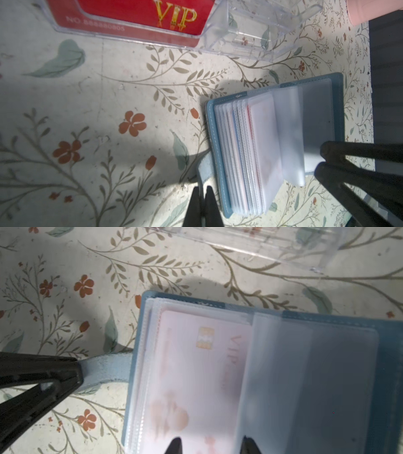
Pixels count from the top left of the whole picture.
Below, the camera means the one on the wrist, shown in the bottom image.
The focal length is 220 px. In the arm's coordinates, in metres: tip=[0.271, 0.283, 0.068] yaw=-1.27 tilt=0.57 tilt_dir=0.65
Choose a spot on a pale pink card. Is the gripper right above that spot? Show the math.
Pale pink card: pixel (192, 392)
Going straight down, the gripper lands at: (223, 422)
Offset right in the image ≈ -0.018 m
Offset up in the image ≈ 0.016 m
Image right, in the arm's axes = (cos(yaw), sin(yaw)) = (cos(-1.27), sin(-1.27)) = (0.296, -0.955)
Image up, in the arm's axes = (-sin(yaw), cos(yaw)) = (0.955, 0.296)
Move = offset right × image right + offset up × image up = -0.018 × (0.296, -0.955) + 0.016 × (0.955, 0.296) = (0.010, 0.022) m
New position = tip + move = (0.271, 0.283) + (0.010, 0.022) = (0.281, 0.305) m
Distance to move = √(0.010² + 0.022²) = 0.024 m
Lined up (within 0.02 m)? 0.024 ≥ 0.02, so no
